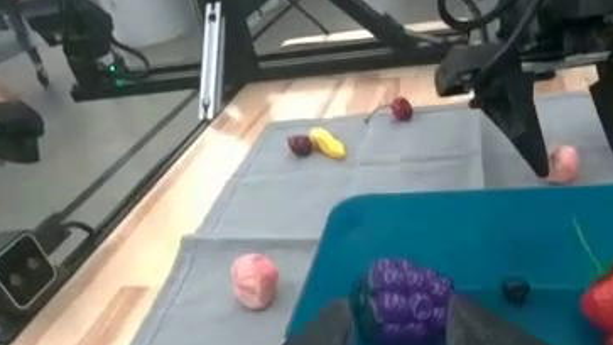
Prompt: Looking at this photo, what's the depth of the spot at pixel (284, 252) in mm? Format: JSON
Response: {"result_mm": 402}

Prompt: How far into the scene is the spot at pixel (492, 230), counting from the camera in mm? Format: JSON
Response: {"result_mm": 306}

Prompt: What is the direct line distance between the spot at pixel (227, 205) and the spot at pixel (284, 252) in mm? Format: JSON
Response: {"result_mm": 102}

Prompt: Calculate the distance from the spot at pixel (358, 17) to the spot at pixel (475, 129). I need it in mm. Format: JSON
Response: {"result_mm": 252}

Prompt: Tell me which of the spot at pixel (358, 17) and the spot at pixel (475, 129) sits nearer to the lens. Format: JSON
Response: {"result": "spot at pixel (475, 129)"}

